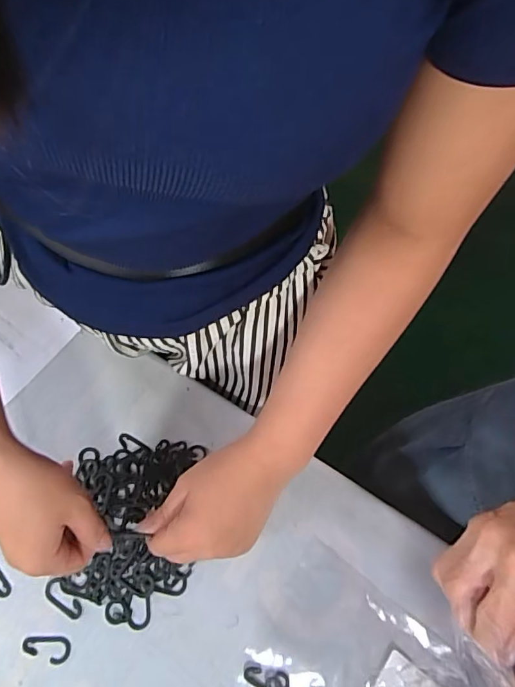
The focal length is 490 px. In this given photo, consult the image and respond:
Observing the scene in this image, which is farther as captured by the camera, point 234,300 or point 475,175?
point 234,300

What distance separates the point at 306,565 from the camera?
430 millimetres

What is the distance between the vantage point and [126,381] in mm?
479

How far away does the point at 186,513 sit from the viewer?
34.1 centimetres

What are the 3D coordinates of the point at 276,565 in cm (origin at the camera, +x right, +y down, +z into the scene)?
(1.5, 18.9, 42.7)

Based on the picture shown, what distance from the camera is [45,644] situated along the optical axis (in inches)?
14.92

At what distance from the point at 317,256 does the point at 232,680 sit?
13.05 inches

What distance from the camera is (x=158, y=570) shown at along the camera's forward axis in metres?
0.411

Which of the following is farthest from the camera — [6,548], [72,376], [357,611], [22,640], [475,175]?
[72,376]

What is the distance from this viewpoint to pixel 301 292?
371 millimetres

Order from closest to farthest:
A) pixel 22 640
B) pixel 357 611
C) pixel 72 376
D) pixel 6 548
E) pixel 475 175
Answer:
pixel 475 175 < pixel 6 548 < pixel 22 640 < pixel 357 611 < pixel 72 376

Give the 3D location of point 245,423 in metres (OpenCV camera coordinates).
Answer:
(-0.013, 0.076, 0.470)

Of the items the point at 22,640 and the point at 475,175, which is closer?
the point at 475,175

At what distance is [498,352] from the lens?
173.5cm

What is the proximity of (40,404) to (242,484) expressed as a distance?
0.767 feet

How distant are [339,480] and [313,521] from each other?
44mm

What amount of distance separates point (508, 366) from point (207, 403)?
1.512 metres

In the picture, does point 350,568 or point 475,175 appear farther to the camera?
point 350,568

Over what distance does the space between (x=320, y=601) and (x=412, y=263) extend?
0.956 ft

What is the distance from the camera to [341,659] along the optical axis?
402 millimetres

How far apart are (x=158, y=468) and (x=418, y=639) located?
257mm

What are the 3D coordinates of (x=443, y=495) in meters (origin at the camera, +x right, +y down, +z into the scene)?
(0.193, 0.158, 0.531)

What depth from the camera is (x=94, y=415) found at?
1.522 ft
